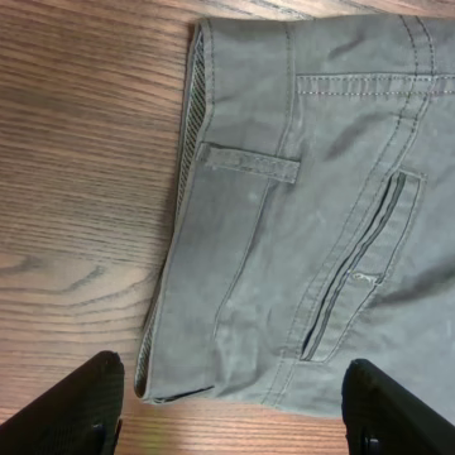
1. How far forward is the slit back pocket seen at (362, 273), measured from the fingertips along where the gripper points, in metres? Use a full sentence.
The slit back pocket seen at (362, 273) lies ahead of the gripper tips, along the gripper axis, by 0.151 m.
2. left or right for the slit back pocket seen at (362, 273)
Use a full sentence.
Relative to the end effector, the slit back pocket seen at (362, 273) falls on the right.
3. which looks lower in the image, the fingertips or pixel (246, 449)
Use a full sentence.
In the image, pixel (246, 449) appears lower than the fingertips.
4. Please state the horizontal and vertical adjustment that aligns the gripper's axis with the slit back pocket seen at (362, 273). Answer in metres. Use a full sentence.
The in-plane displacement from the gripper axis to the slit back pocket seen at (362, 273) amounts to 0.080 m right and 0.068 m down.
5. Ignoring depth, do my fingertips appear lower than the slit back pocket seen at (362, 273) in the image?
Yes.
